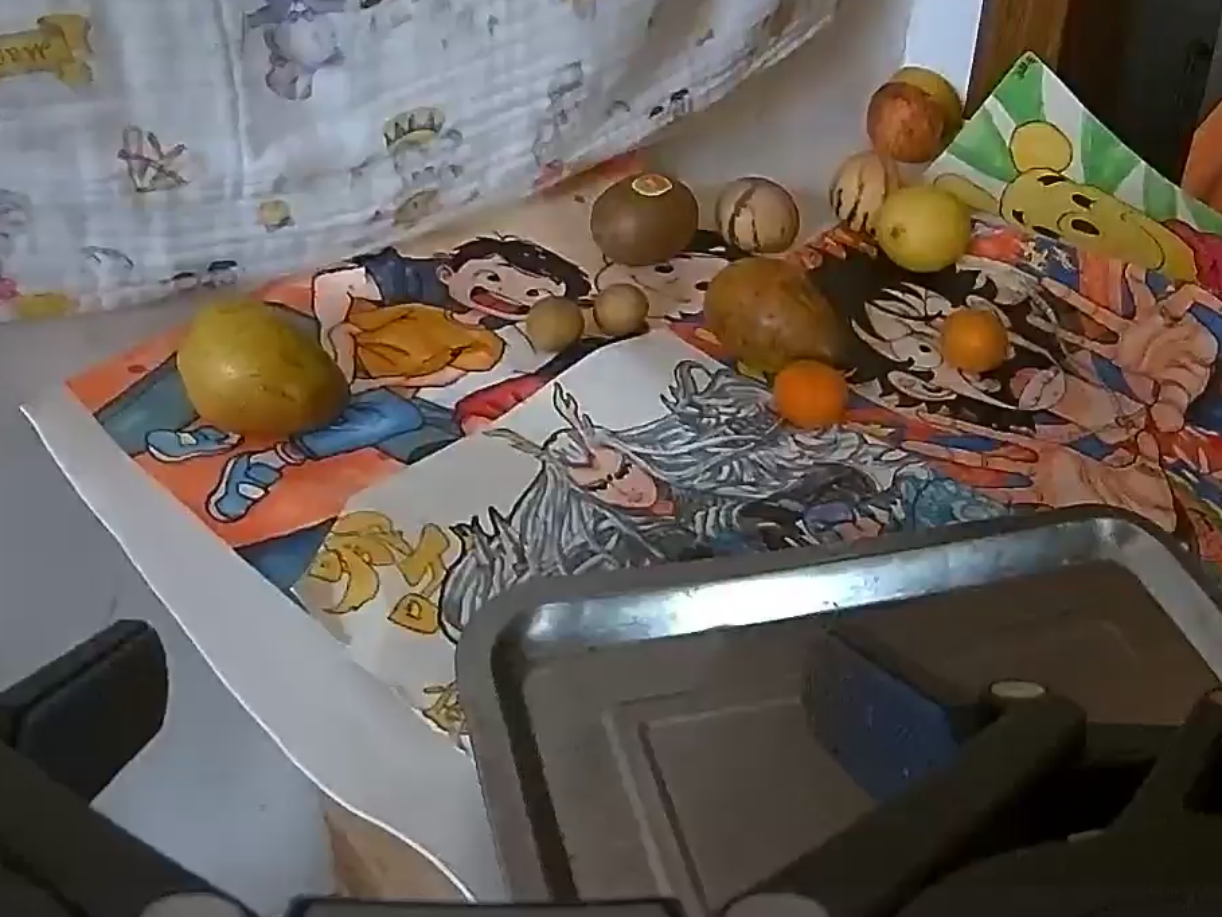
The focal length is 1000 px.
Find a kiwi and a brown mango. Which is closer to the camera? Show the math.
Kiwi: pixel (643, 218), depth ~ 53.7 cm
Brown mango: pixel (770, 312), depth ~ 44.7 cm
Comparison: 44.7 < 53.7
Closer: brown mango
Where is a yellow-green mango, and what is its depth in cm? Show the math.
Location: (257, 371)
Endpoints: (222, 301), (291, 438)
Span in pixels = sqrt((291 - 222)**2 + (438 - 301)**2) = 153 px
True span ~ 6.3 cm
Distance from the camera = focal length * true span / span in pixels = 1000 * 6.3 / 153 = 41.2 cm
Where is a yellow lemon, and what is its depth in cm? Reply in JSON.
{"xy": [922, 225], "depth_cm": 54.9}
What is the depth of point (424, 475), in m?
0.398
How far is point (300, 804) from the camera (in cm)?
29.7
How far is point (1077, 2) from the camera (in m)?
0.691
